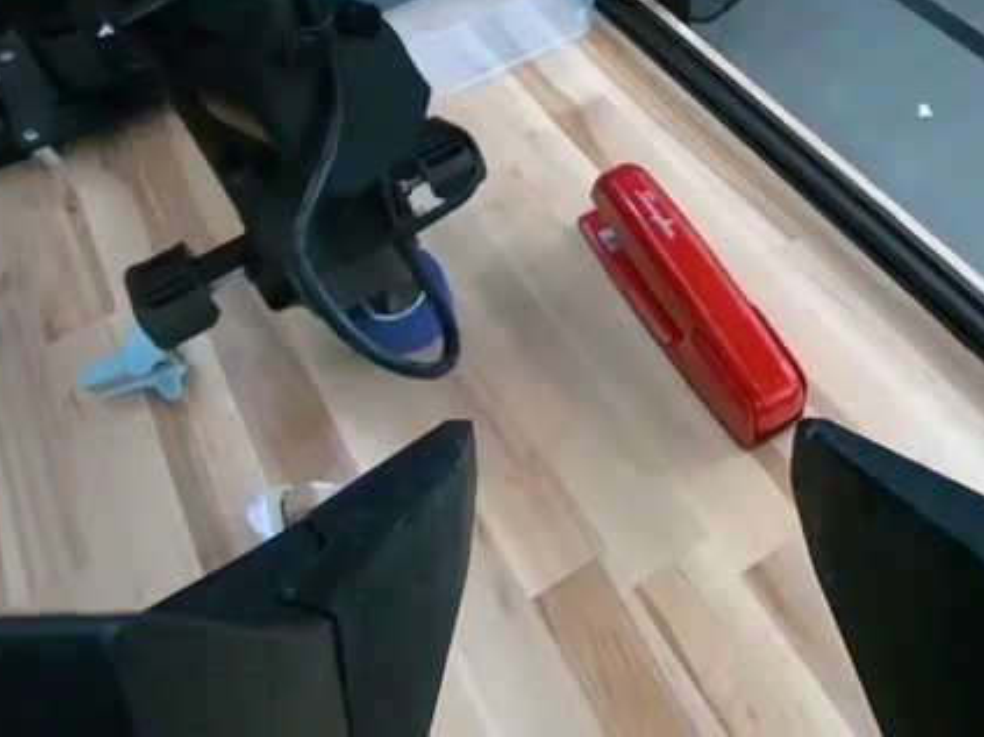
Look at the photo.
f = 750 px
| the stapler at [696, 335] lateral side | right |
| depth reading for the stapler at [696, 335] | 39.1 cm |
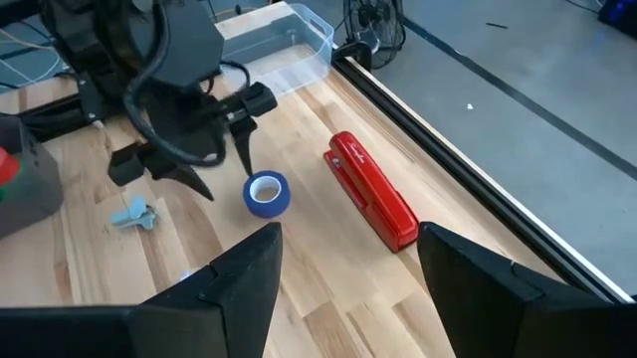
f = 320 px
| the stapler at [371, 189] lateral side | right |
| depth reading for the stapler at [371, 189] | 39.3 cm |
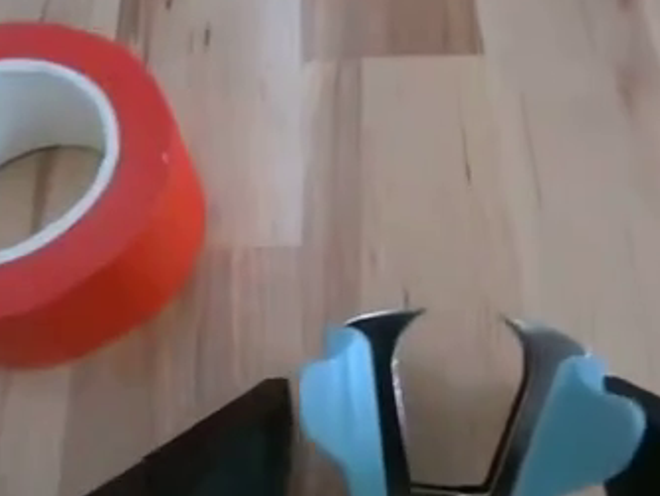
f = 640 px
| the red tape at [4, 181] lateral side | left |
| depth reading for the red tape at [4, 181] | 14.0 cm |
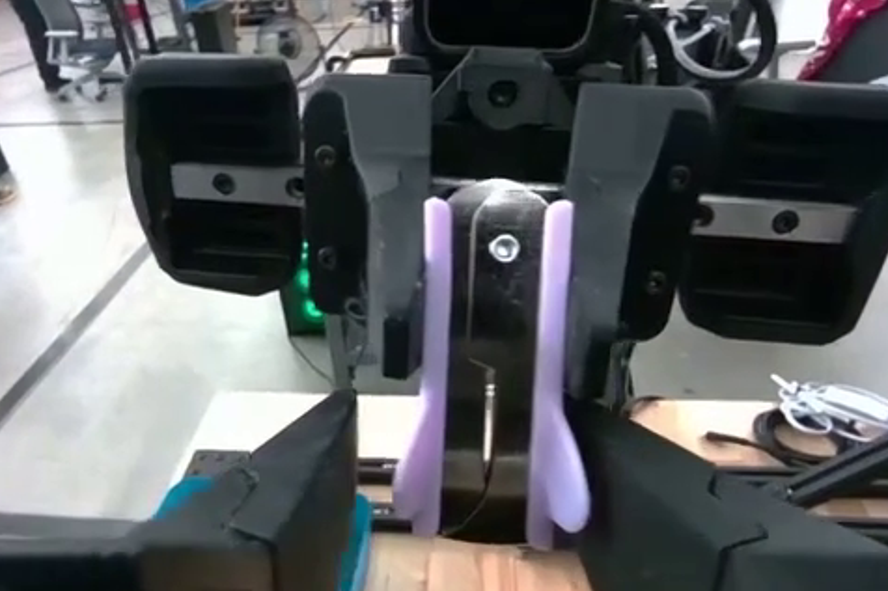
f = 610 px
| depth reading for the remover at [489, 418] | 9.5 cm |
